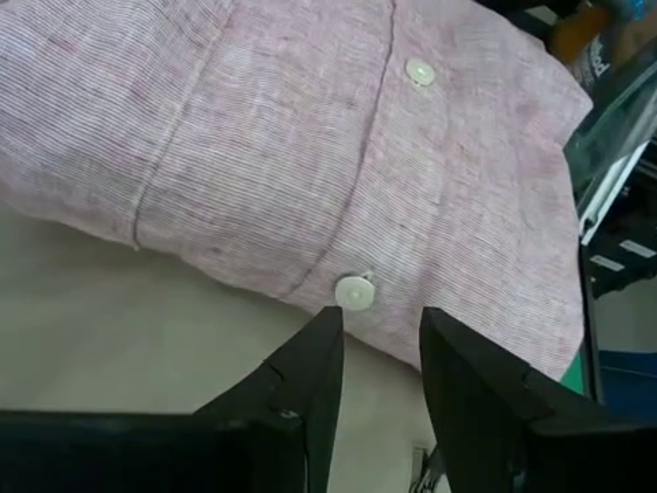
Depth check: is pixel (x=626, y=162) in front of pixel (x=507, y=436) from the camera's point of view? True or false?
false
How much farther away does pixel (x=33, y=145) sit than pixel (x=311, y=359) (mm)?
43 millimetres
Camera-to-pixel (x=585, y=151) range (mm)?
385 millimetres
